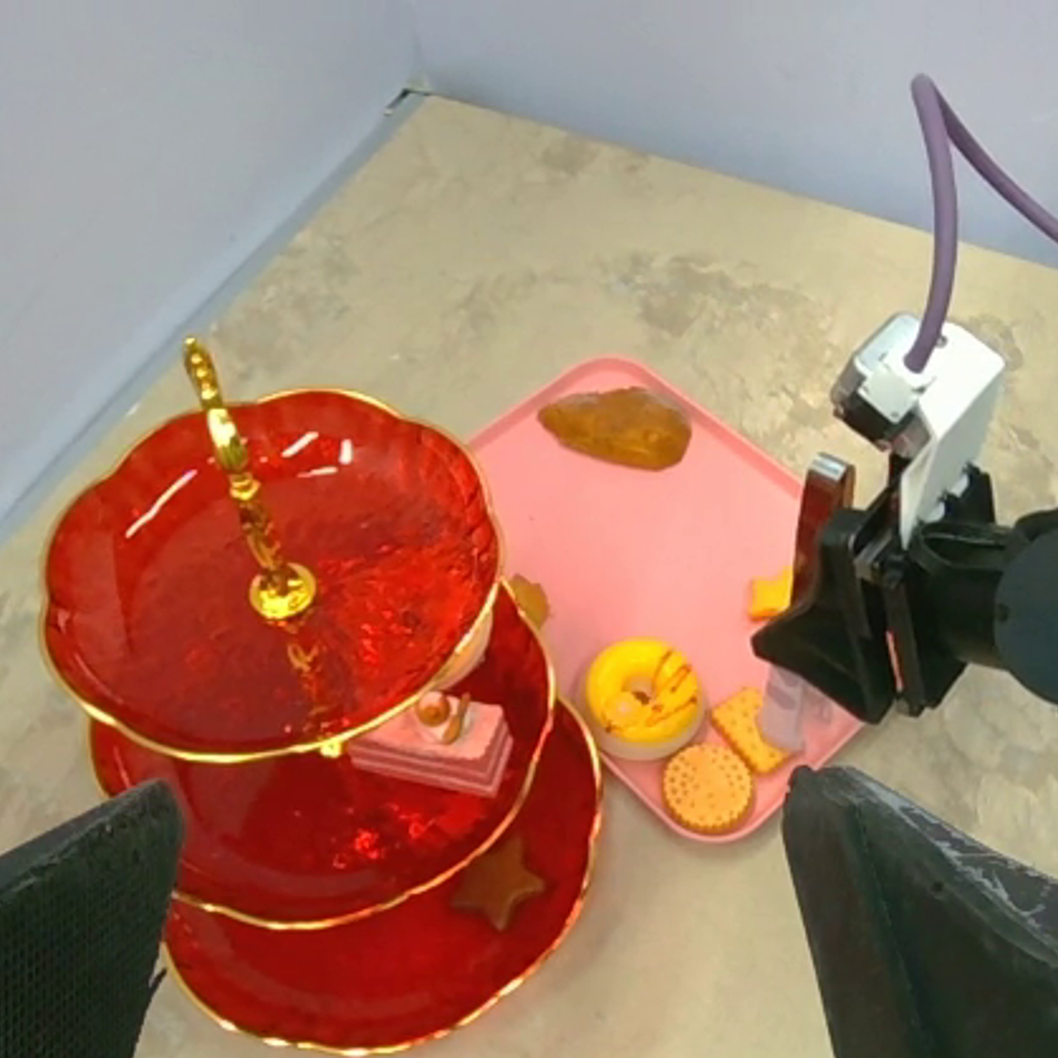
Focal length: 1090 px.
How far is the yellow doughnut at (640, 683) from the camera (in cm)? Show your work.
Physical size ≈ 6.3 cm
Edge pixels: (584, 699), (703, 699)
Apparent size = 703 - 584 = 119 px
Distance = focal length × physical size / apparent size = 1090 × 6.3 / 119 = 57.7 cm
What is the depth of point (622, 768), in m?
0.59
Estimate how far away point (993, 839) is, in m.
0.56
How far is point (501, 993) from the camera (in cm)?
50.0
